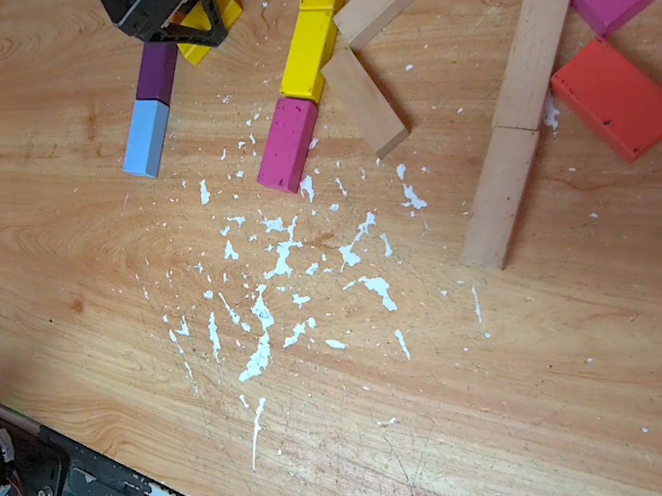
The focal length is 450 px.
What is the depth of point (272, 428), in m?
0.334
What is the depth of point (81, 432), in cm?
42.6
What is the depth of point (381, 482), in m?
0.295
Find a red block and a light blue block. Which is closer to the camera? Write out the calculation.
Red block: at (609, 91), depth: about 24.1 cm
Light blue block: at (151, 114), depth: about 39.7 cm
Comparison: 24.1 < 39.7
Answer: red block
